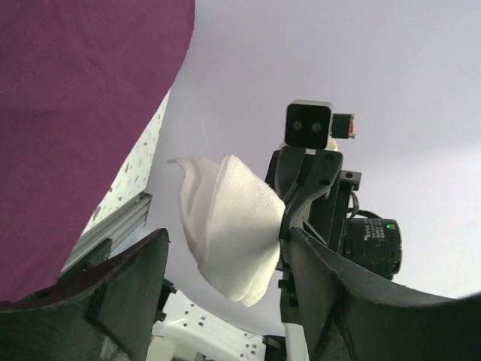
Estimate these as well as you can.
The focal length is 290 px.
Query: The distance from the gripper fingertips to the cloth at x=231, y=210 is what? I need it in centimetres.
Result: Approx. 2.4 cm.
